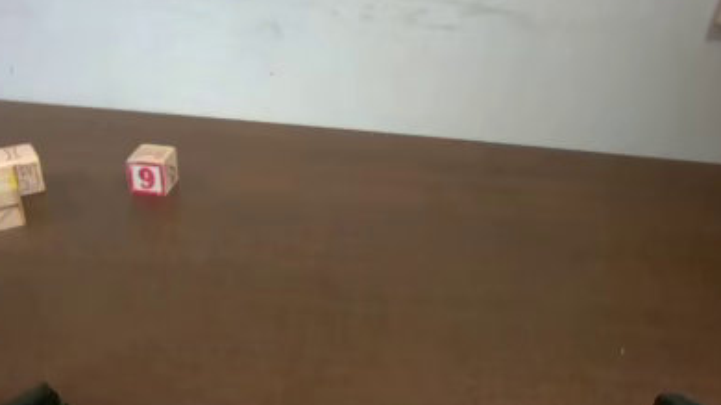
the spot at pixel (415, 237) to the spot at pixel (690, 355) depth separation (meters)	0.090
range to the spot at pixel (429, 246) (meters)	0.450
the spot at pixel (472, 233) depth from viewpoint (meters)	0.472
